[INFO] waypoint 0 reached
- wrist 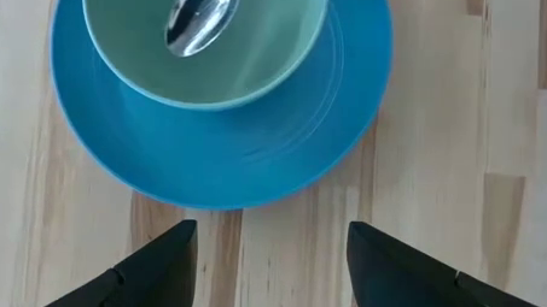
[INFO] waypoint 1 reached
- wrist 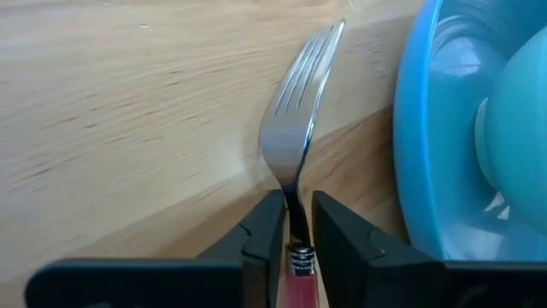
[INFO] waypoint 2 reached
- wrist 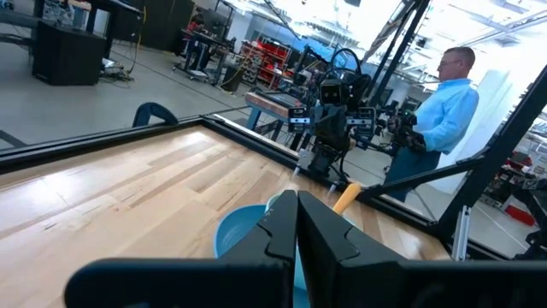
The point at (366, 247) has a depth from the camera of 6.3 cm.
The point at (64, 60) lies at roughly 290.9 cm from the camera.
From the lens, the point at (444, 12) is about 422.7 cm away.
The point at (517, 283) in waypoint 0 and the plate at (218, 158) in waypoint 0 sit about 24.5 cm from each other.
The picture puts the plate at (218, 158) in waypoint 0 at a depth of 29.6 cm.
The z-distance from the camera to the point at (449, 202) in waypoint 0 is 30.8 cm.
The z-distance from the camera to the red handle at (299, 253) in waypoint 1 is 10.2 cm.
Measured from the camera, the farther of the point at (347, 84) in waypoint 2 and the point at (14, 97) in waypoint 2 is the point at (14, 97) in waypoint 2.
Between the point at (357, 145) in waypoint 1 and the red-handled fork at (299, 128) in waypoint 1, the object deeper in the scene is the point at (357, 145) in waypoint 1.
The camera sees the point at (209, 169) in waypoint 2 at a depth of 57.3 cm.
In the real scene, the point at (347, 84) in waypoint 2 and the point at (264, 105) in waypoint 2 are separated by 131.3 cm, point to point.
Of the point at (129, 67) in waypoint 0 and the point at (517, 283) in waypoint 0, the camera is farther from the point at (517, 283) in waypoint 0.
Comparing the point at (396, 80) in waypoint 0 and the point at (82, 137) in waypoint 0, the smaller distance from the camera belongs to the point at (82, 137) in waypoint 0.
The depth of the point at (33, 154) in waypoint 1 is 7.5 cm.
